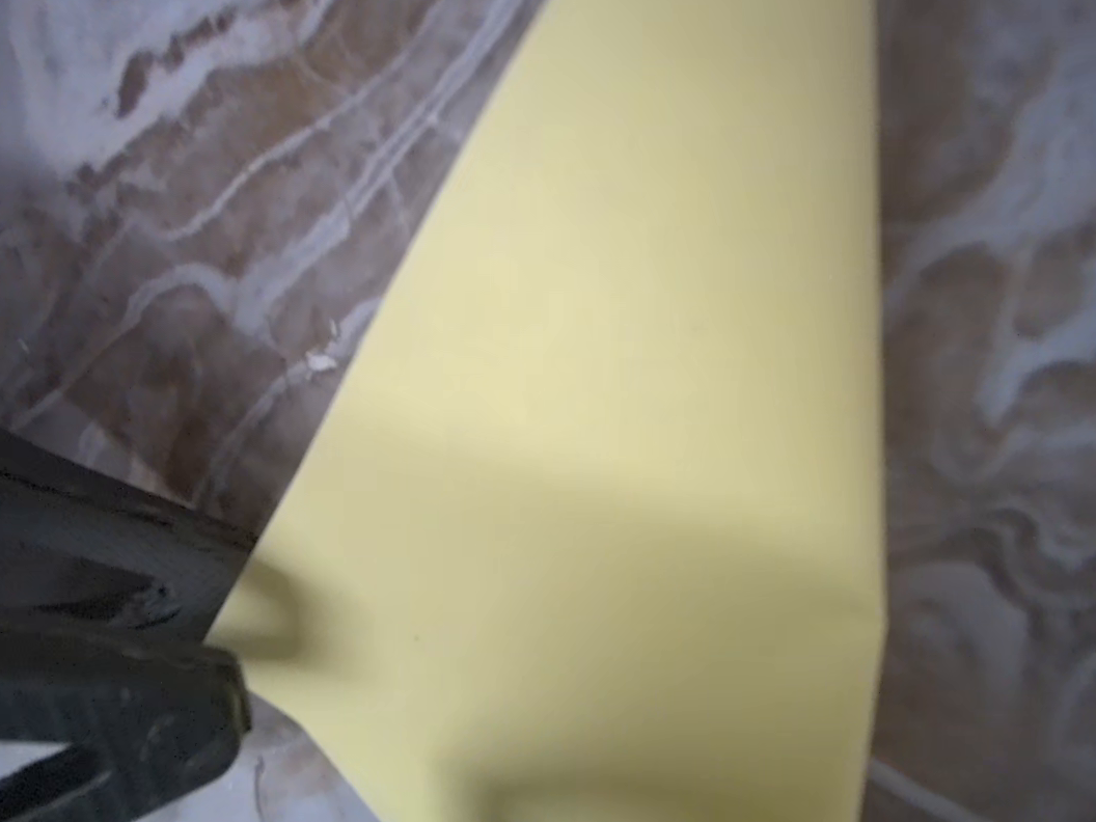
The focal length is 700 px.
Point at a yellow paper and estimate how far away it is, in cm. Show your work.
Location: (554, 608)
Edges: (315, 443), (881, 519)
Apparent size = √((881 - 315)² + (519 - 443)²) = 571 px
Actual size ≈ 7.7 cm
Distance from the camera = focal length · actual size / apparent size = 700 · 7.7 / 571 = 9.4 cm
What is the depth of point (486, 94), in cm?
8.9
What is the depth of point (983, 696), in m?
0.082
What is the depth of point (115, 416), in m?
0.120
